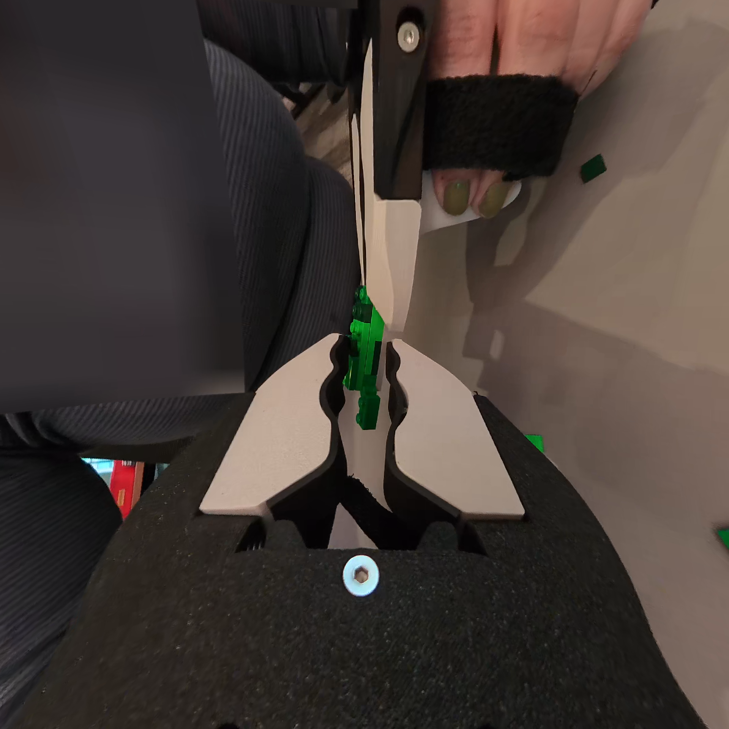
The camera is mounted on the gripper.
Query: Camera distance of the spot at pixel column 366, row 56?
Result: 9.3 cm
Query: From the spot at pixel column 366, row 56, how far is the assembly at column 364, row 355?
Result: 10.1 cm
Query: Checking: how far is the spot at pixel column 690, row 588 from the spot at pixel column 683, row 183?
Result: 14.7 cm
Query: The spot at pixel column 179, row 588 is how far from the camera?
Result: 4.8 cm
Query: how far is the spot at pixel column 8, row 441 from the spot at pixel column 708, row 536 in real life
Result: 35.2 cm
Query: Estimate the camera's range to the assembly at column 364, row 355.
Result: 14.0 cm
